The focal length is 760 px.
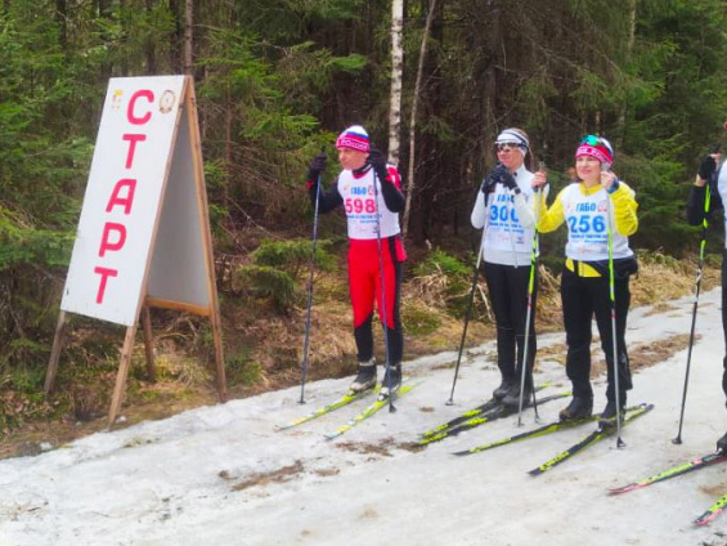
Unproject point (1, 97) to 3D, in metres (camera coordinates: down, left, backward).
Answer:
(-1.46, 2.99, -5.92)

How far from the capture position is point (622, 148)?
13.4 meters

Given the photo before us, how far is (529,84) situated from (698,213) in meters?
5.98

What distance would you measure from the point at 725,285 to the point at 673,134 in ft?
34.3

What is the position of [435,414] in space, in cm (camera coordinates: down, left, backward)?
(107, -53, -595)

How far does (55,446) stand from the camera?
4899 millimetres

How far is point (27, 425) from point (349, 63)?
580 cm

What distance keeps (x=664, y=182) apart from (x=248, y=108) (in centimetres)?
783

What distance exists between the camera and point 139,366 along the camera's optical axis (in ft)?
21.0

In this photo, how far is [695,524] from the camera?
4.21m

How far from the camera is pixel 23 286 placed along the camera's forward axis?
6250mm

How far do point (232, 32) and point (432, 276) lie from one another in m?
4.10

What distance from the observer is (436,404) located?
20.3 feet

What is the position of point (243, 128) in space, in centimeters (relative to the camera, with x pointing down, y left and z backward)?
(-163, 135, -837)

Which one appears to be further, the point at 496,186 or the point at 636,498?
the point at 496,186

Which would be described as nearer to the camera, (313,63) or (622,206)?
(622,206)

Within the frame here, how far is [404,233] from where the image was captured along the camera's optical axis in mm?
11804

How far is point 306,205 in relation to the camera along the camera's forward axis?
29.7ft

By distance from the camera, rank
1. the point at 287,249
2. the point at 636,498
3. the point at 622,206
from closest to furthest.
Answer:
the point at 636,498, the point at 622,206, the point at 287,249

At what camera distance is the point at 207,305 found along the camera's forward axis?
5.72m

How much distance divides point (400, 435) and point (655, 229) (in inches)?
405

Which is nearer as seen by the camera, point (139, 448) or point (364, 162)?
point (139, 448)

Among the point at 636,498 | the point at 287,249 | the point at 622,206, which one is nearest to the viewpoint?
the point at 636,498
